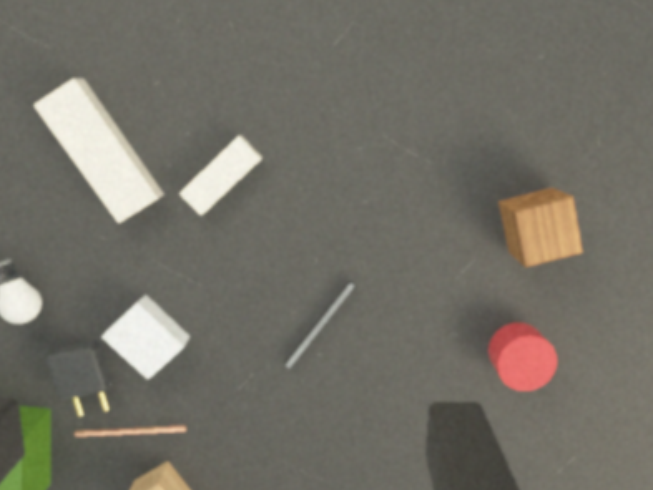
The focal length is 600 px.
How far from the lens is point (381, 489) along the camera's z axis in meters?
0.470

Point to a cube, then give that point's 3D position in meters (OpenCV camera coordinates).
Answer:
(540,226), at (0.137, -0.011, 0.380)

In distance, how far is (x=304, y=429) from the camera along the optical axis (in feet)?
1.502

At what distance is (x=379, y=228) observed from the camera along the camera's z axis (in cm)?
41.9

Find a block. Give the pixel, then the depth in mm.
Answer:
(147, 338), 420 mm

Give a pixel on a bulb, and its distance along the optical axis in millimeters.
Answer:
(15,294), 409 millimeters

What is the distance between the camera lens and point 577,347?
0.441 meters

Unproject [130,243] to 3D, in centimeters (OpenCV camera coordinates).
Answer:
(-13.5, -0.1, 42.3)

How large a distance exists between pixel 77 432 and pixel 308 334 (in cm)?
18.8

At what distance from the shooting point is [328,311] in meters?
0.428

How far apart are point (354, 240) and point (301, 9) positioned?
0.156 m

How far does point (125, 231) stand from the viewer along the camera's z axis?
16.57 inches

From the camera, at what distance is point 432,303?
0.433 metres

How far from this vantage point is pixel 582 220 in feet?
1.369

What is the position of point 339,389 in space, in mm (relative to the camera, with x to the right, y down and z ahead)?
(10, 107, 450)

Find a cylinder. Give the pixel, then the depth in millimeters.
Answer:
[522,356], 416 millimeters
